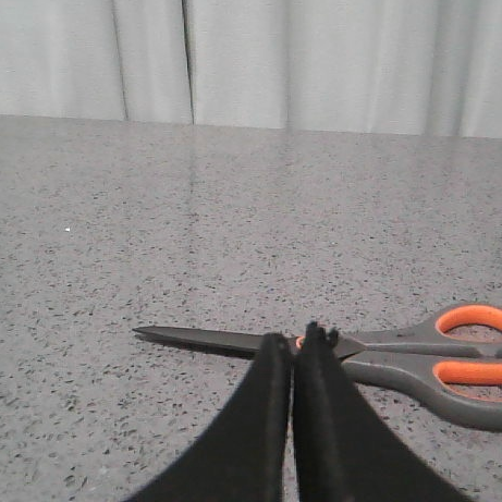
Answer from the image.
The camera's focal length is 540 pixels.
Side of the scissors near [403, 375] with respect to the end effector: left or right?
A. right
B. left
A

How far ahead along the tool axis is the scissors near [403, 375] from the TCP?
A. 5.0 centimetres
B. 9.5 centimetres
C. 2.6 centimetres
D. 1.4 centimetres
B

